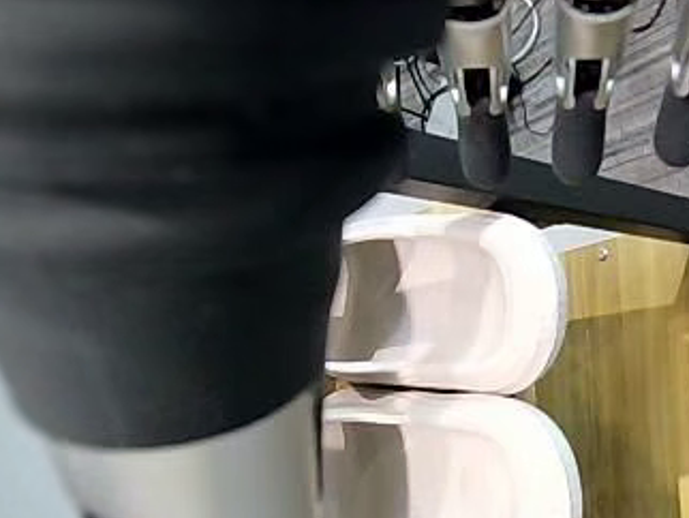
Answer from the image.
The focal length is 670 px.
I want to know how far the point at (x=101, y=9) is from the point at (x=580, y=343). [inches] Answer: Roughly 19.8 inches in a straight line.
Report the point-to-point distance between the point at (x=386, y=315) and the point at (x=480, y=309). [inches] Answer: That's roughly 2.8 inches.
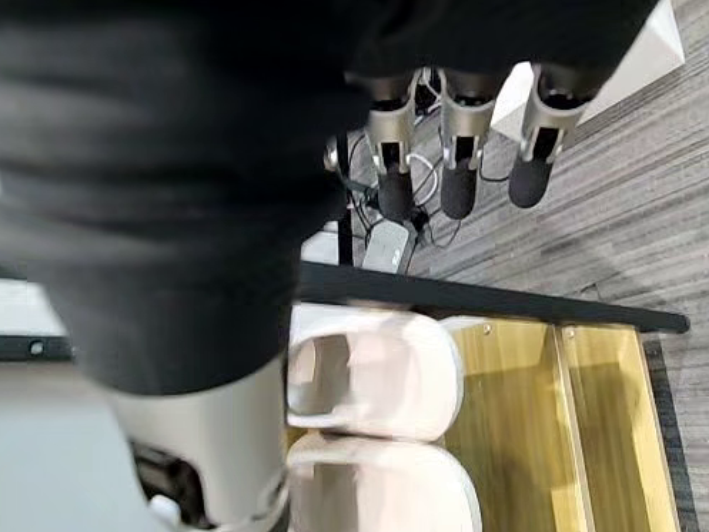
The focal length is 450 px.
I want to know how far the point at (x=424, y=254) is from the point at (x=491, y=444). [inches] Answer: Roughly 23.7 inches in a straight line.
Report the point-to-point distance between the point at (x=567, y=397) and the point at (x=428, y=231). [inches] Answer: That's roughly 25.3 inches.
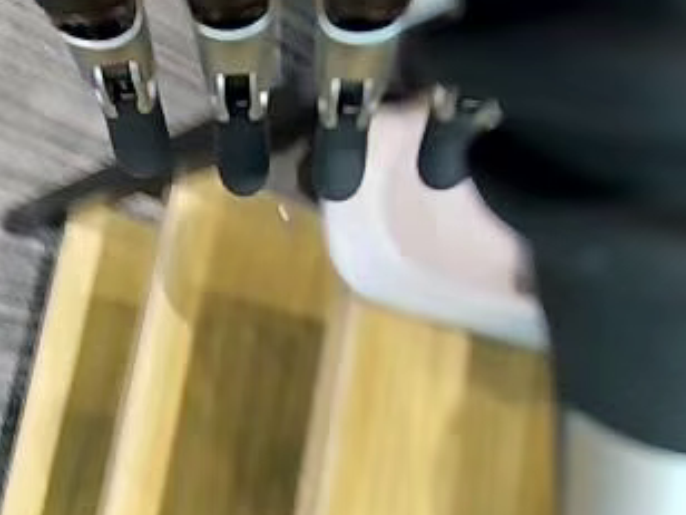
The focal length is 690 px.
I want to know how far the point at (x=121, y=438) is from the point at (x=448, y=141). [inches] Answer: Roughly 13.5 inches in a straight line.
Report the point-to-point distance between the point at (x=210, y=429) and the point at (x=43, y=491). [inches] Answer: That's roughly 8.2 inches.
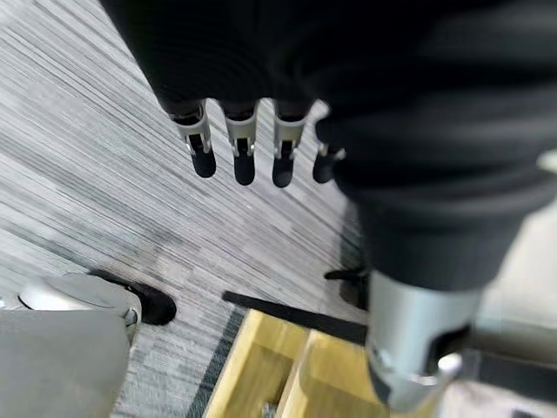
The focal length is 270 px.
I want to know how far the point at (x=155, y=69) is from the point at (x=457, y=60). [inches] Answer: Roughly 2.6 inches in a straight line.
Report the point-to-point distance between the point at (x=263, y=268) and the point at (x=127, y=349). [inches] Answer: That's roughly 17.7 inches.
